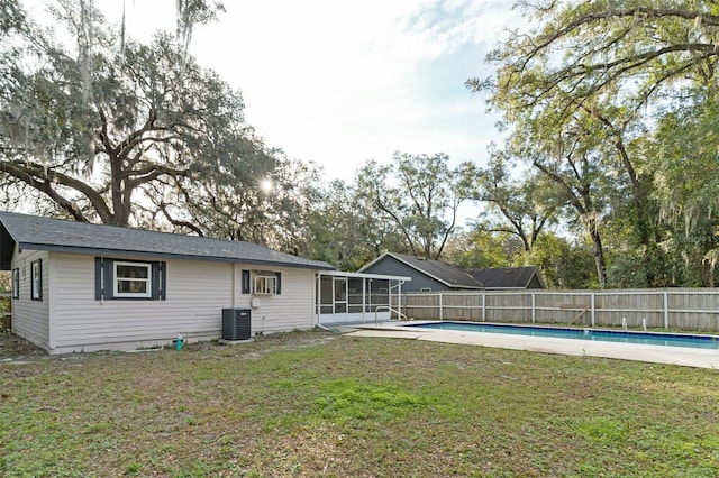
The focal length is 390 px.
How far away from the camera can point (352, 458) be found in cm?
311

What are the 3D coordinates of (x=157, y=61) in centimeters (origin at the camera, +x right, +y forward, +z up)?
(-762, 1468, 673)

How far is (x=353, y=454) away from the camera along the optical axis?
3.16 metres

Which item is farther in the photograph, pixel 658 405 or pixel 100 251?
pixel 100 251

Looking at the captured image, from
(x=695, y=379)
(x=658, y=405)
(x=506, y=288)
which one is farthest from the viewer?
(x=506, y=288)

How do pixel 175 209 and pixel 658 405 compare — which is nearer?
pixel 658 405

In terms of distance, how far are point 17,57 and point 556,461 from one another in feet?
45.7

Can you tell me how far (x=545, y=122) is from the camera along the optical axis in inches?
523

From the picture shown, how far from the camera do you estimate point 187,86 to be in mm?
15430

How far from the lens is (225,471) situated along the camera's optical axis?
2.87 metres

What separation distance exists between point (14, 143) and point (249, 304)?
6.90 metres

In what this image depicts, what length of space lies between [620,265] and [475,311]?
333 inches

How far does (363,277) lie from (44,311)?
10696 millimetres

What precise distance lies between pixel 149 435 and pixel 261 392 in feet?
5.17

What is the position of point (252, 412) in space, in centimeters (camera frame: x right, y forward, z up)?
(-115, 416, -186)

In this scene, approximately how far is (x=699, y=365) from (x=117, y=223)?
60.3 feet

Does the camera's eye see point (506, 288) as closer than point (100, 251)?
No

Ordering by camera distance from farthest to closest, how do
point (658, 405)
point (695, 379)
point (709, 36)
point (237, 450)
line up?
point (709, 36), point (695, 379), point (658, 405), point (237, 450)

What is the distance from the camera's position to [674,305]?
41.4 ft

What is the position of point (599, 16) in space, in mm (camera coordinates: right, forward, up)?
(6248, 10117, 5809)

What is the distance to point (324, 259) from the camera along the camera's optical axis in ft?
78.9

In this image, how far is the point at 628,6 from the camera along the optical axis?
9.79 metres

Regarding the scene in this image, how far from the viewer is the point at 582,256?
1142 inches
